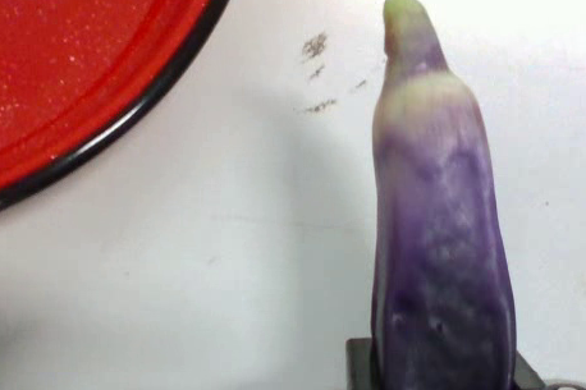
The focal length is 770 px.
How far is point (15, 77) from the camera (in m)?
0.22
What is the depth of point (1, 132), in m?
0.22
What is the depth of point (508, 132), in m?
0.24
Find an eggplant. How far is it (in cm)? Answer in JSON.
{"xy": [440, 303], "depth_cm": 15.7}
